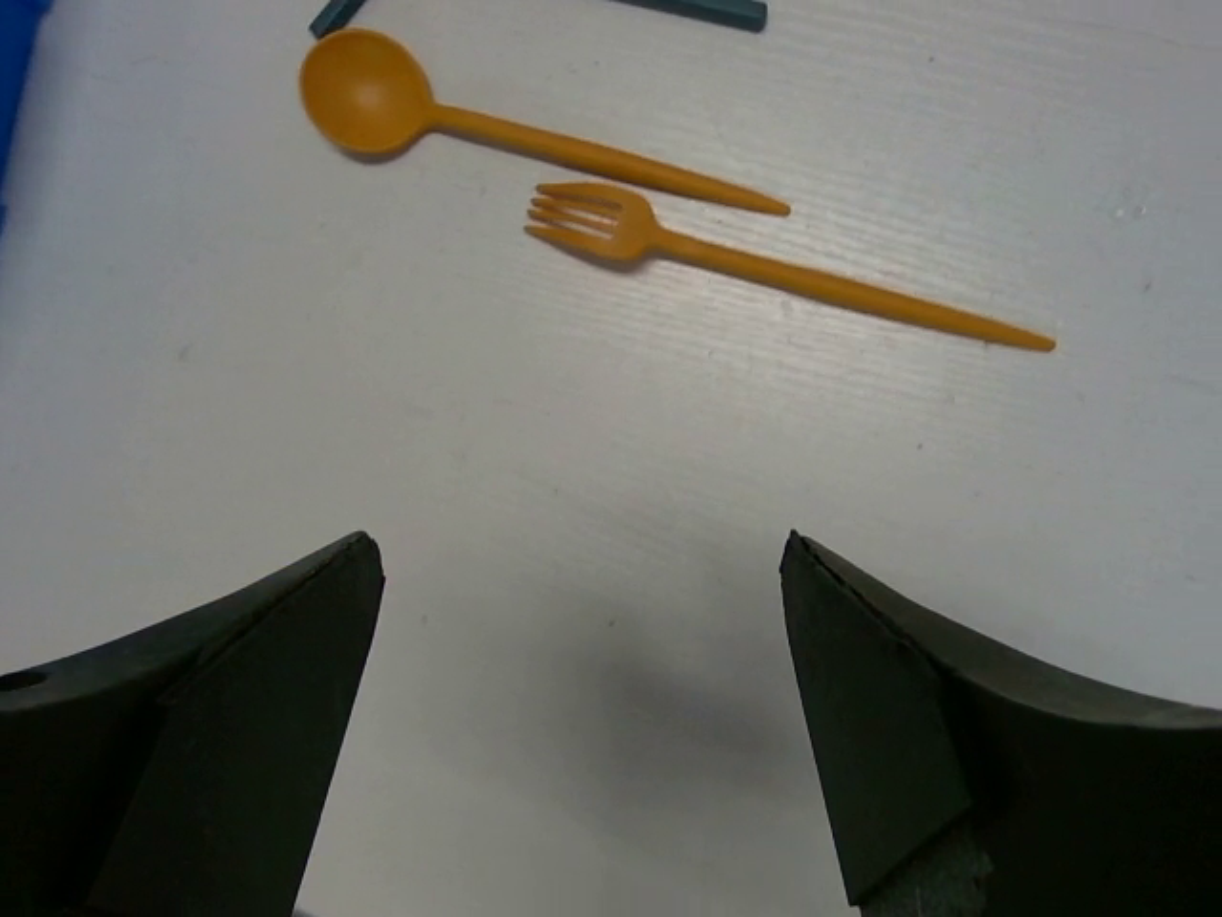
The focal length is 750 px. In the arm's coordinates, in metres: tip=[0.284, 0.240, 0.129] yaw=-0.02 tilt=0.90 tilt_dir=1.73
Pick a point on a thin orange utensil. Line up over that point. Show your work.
Thin orange utensil: at (604, 220)
Spot straight below the gripper: (667, 516)
Offset right in the image ~ -0.020 m
Offset up in the image ~ 0.101 m
Image right, in the arm's axes = (cos(yaw), sin(yaw)) = (cos(-0.02), sin(-0.02)) = (1.000, -0.020)
Image up, in the arm's axes = (-sin(yaw), cos(yaw)) = (0.020, 1.000)
Move = offset right * image right + offset up * image up = -0.020 * (1.000, -0.020) + 0.101 * (0.020, 1.000) = (-0.018, 0.101) m
Target = tip + move = (0.284, 0.240) + (-0.018, 0.101) = (0.266, 0.341) m
Distance to move = sqrt((-0.018)**2 + 0.101**2) = 0.103 m
Already lined up (within 0.02 m)? 0.103 >= 0.02, so no
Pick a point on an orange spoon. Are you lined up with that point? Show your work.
Orange spoon: at (367, 94)
Spot straight below the gripper: (667, 516)
Offset right in the image ~ -0.106 m
Offset up in the image ~ 0.149 m
Image right, in the arm's axes = (cos(yaw), sin(yaw)) = (cos(-0.02), sin(-0.02)) = (1.000, -0.020)
Image up, in the arm's axes = (-sin(yaw), cos(yaw)) = (0.020, 1.000)
Move = offset right * image right + offset up * image up = -0.106 * (1.000, -0.020) + 0.149 * (0.020, 1.000) = (-0.103, 0.151) m
Target = tip + move = (0.284, 0.240) + (-0.103, 0.151) = (0.181, 0.391) m
Distance to move = sqrt((-0.103)**2 + 0.151**2) = 0.183 m
Lined up (within 0.02 m)? 0.183 >= 0.02, so no
